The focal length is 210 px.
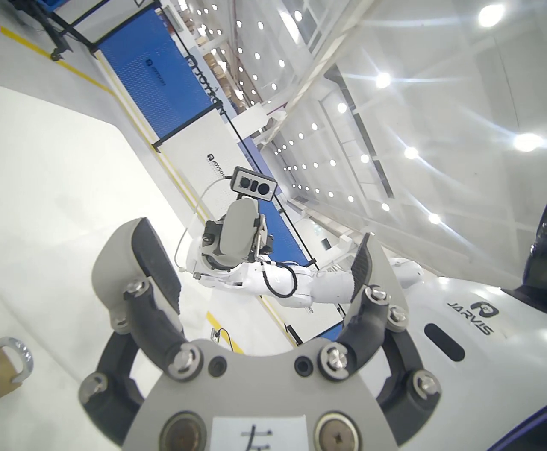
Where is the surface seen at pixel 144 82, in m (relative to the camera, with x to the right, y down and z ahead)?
(-1.562, -1.834, 2.512)

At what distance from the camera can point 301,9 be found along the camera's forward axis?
5617 mm

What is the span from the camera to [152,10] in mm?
2290

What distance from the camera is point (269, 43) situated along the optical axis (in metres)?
6.688

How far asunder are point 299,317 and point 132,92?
4.504m

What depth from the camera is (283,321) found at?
406.8cm

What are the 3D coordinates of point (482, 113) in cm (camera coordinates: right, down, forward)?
(518.1, -267.8, 442.3)

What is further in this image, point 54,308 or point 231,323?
point 231,323

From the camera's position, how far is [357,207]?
8808 mm

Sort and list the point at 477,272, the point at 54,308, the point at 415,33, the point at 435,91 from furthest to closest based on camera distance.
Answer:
the point at 477,272 → the point at 435,91 → the point at 415,33 → the point at 54,308

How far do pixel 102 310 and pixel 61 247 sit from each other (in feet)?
0.345

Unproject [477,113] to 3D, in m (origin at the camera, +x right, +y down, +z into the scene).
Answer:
(5.135, -2.718, 4.495)

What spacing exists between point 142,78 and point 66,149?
2996 mm

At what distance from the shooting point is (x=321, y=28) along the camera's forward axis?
5.657 m

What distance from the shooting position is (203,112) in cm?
275.2

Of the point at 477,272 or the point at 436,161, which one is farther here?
the point at 477,272

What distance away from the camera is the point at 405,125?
20.268ft

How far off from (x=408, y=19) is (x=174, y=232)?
7.254 metres

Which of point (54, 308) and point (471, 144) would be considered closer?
point (54, 308)

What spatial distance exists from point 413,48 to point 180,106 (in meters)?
5.993

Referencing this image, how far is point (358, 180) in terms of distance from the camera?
7955 millimetres

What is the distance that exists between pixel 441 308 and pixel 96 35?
3.945m

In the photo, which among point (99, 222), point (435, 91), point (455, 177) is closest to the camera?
point (99, 222)
